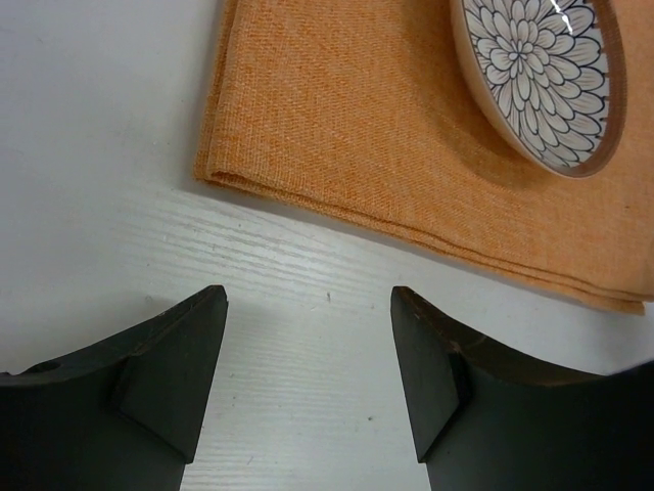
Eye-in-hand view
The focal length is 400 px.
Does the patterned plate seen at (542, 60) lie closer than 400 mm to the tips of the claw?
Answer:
Yes.
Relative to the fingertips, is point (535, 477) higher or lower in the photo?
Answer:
Lower.
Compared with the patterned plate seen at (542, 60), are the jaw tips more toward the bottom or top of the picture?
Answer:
Bottom.
